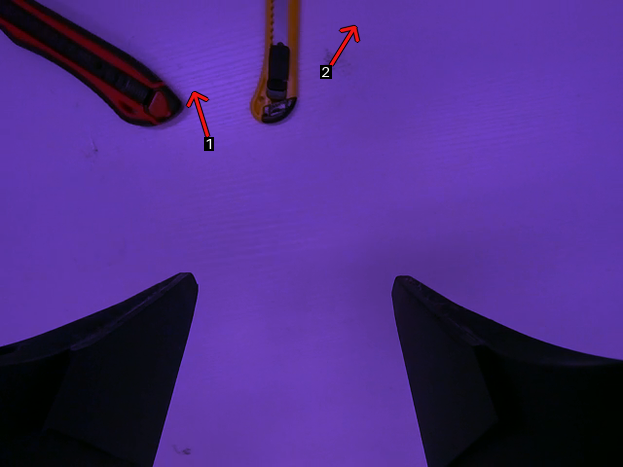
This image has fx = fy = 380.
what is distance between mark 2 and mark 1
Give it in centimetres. approx. 12.3 cm
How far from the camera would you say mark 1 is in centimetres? approx. 27.7 cm
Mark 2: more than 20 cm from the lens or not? yes
